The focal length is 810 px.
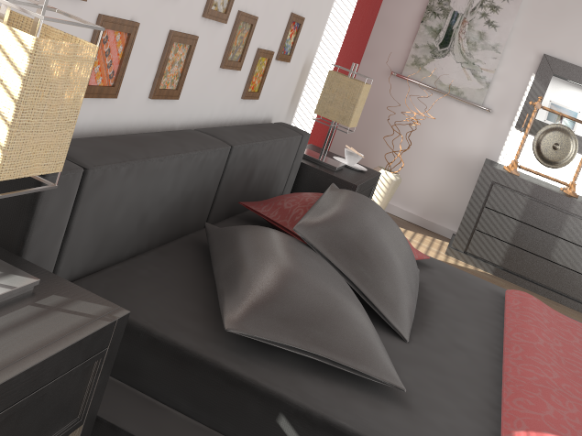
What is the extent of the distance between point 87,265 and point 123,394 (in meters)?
0.34

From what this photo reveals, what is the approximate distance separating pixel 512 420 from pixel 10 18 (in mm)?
1354

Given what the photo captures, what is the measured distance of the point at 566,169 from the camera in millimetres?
5370

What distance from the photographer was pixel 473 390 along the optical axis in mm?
2028

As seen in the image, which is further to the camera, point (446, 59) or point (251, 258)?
point (446, 59)

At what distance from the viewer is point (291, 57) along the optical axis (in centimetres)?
345

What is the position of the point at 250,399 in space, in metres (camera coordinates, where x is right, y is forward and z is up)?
(-0.08, 1.61, -0.36)

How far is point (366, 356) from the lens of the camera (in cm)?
179

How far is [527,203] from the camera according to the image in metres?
4.92

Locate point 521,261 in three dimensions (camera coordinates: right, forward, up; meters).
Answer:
(1.40, 4.97, -0.26)

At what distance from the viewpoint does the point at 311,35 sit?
12.0 feet

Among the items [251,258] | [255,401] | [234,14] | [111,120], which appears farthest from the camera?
[234,14]

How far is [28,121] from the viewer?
1.14 metres

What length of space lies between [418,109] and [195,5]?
3.44 m

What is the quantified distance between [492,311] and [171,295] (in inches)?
54.0

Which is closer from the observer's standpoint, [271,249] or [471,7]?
[271,249]

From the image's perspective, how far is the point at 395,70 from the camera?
18.2ft

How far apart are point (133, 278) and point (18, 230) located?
41cm

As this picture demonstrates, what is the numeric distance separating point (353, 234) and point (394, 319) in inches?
10.1

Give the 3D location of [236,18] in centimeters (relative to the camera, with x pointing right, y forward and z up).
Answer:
(-18, 266, 66)

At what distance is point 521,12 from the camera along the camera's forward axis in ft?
17.4

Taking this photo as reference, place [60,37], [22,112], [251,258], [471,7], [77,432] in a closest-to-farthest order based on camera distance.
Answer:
[22,112] < [60,37] < [77,432] < [251,258] < [471,7]

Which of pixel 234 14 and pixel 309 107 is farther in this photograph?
pixel 309 107
